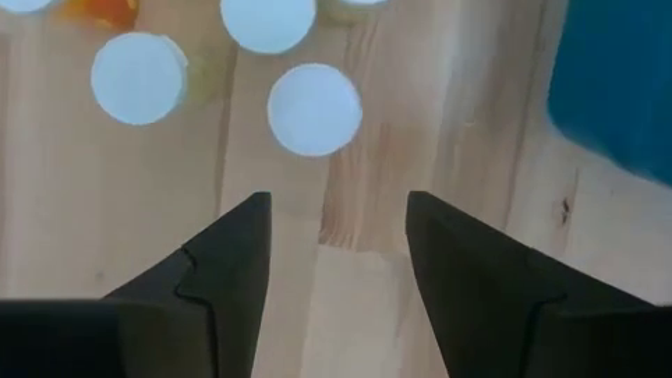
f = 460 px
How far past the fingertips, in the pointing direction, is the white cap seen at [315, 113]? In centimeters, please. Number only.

2.5

